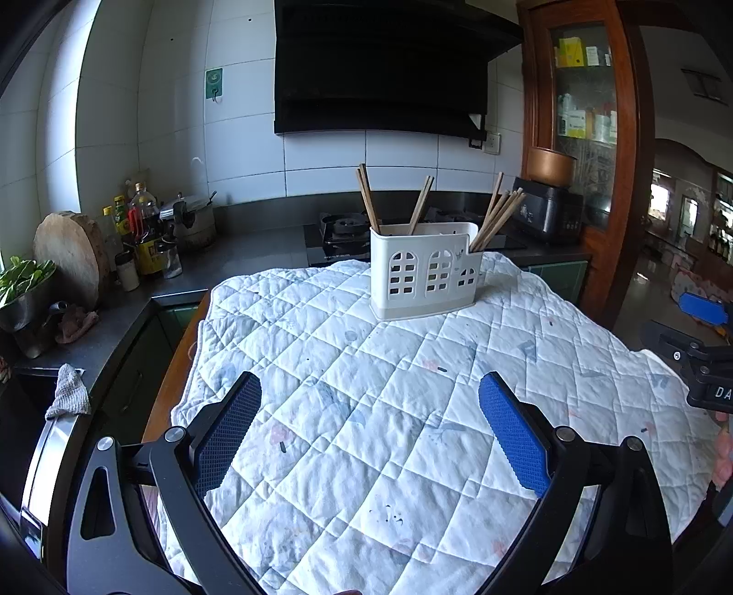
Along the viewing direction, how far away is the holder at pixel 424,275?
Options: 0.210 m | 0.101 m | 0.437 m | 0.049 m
0.437 m
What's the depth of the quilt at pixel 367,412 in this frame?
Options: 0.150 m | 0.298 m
0.298 m
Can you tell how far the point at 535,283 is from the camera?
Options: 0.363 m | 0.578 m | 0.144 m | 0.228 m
0.578 m
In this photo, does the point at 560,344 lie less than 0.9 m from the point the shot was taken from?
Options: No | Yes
Yes
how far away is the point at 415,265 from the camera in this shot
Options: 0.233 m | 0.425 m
0.425 m
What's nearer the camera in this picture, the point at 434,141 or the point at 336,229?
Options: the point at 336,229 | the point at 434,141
the point at 336,229
